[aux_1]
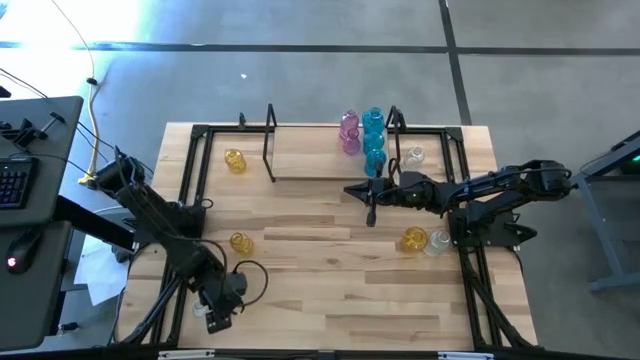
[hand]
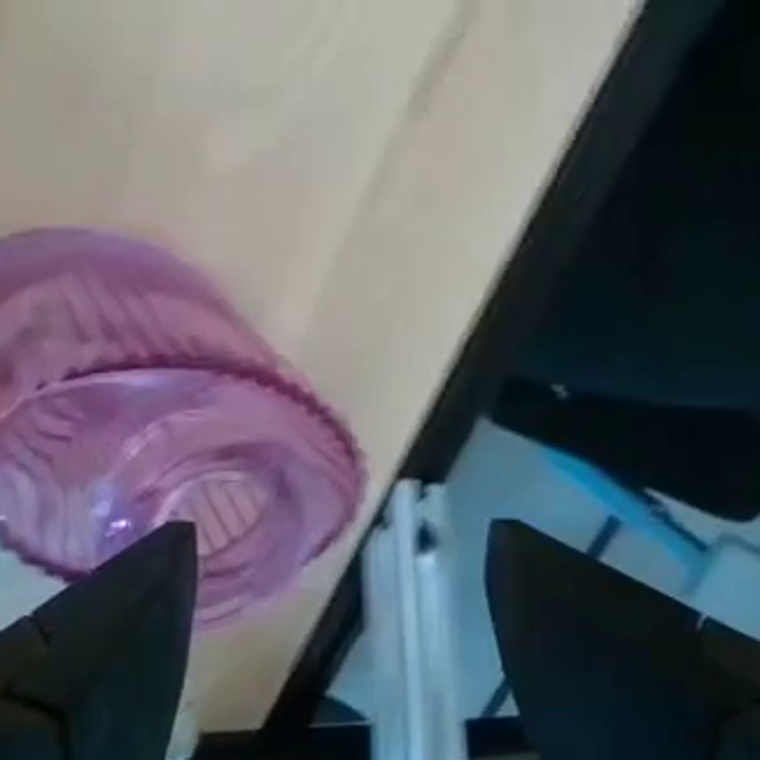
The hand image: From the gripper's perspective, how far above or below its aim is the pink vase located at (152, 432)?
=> 1.5 cm up
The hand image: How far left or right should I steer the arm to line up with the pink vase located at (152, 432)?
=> 3.0 cm left
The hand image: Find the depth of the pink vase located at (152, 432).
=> About 11.6 cm
